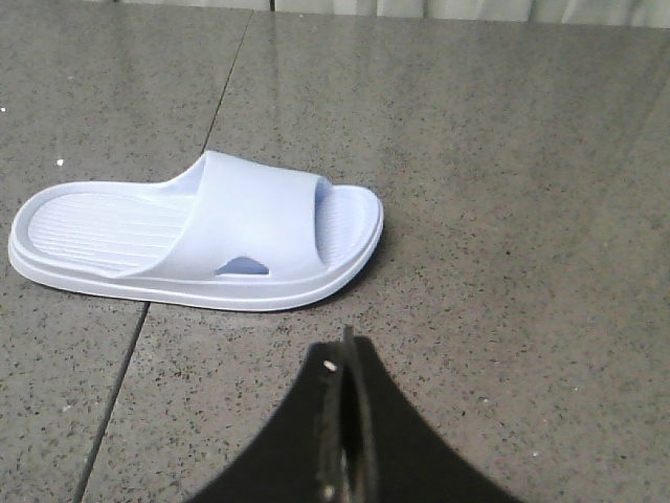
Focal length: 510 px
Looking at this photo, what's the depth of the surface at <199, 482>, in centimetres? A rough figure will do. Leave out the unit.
25
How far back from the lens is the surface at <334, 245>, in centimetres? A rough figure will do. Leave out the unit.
33
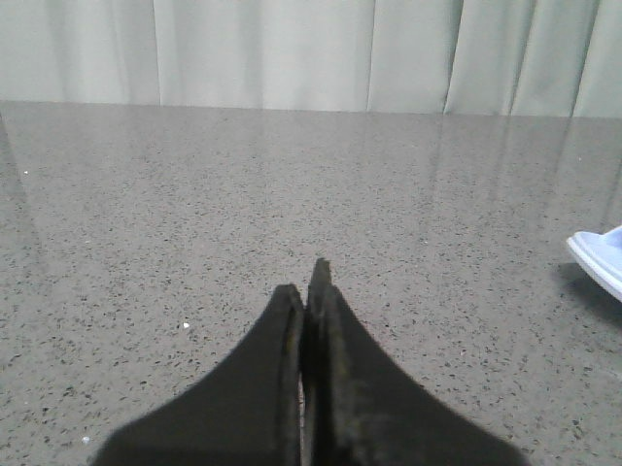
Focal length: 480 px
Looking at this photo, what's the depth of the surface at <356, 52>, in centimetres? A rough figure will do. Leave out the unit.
70
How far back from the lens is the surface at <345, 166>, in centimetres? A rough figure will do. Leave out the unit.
52
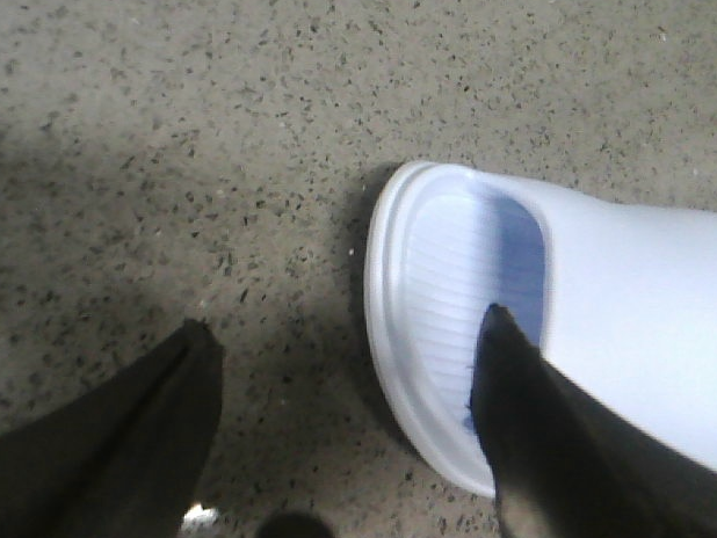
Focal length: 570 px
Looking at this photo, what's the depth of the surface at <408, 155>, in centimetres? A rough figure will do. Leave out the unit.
20
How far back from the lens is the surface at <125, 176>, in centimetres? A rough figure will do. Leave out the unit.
15
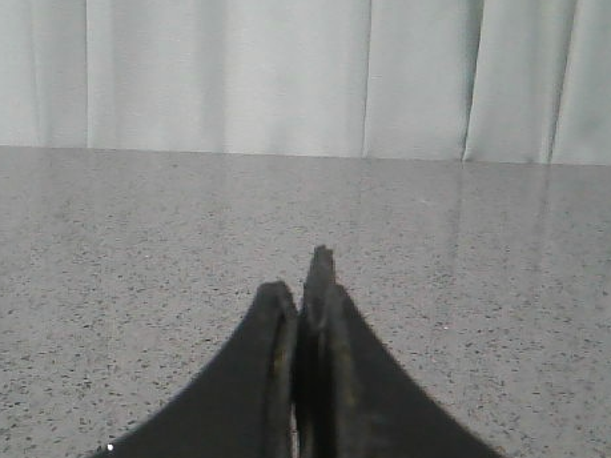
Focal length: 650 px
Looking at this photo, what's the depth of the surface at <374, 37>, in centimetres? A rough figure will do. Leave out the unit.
71
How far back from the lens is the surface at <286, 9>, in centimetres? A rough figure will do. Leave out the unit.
70
